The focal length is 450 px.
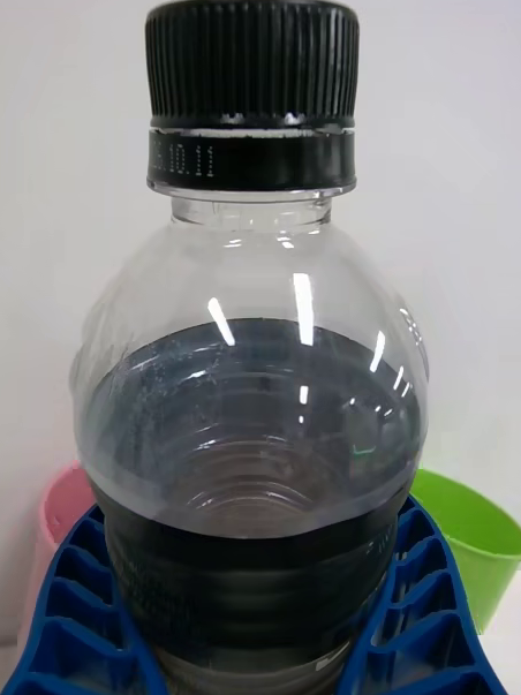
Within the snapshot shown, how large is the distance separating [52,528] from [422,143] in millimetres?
474

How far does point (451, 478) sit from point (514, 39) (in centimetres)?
52.4

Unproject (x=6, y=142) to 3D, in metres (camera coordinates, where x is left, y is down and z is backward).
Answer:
(0.180, -0.146, -0.314)

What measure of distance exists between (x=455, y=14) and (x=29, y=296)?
1.478 ft

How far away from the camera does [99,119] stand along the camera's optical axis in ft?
1.091

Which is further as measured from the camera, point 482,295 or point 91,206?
point 482,295

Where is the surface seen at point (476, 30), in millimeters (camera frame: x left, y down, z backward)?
(-204, -300, -423)

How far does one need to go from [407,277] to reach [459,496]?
0.955 feet

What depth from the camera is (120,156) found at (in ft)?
1.132

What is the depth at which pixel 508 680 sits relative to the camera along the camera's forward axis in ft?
1.952

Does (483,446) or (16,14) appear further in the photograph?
(483,446)

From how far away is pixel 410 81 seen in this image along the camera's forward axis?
1.364 ft

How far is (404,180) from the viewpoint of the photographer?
0.450 m

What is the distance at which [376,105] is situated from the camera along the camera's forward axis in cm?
41.3

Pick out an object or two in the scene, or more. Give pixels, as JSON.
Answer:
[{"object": "bottle", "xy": [251, 432]}, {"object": "black cap", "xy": [251, 65]}, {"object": "lime green bin", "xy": [470, 541]}]

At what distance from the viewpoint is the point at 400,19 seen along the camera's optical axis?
1.286ft

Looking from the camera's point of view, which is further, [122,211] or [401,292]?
[401,292]

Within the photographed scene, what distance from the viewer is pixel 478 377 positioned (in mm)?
584
